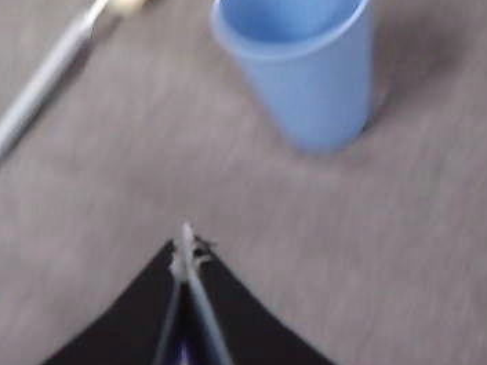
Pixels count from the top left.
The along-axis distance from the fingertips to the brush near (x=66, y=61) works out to 38.7 cm.
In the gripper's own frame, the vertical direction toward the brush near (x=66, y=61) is down.
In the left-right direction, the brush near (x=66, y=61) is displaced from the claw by 9.8 cm to the left.
